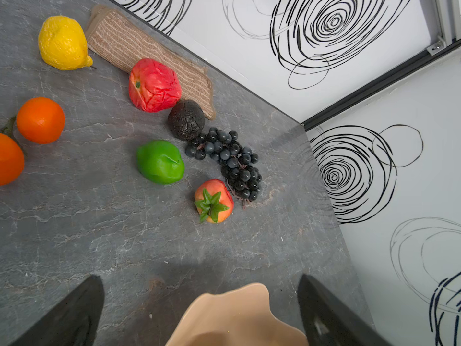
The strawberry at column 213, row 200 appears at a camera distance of 11.8 inches.
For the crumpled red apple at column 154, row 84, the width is 2.9 inches.
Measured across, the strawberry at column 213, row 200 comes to 2.1 inches.
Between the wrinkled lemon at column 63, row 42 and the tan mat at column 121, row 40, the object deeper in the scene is the tan mat.
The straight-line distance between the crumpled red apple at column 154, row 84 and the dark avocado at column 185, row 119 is 2.5 inches.
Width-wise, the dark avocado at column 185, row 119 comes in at 2.3 inches.
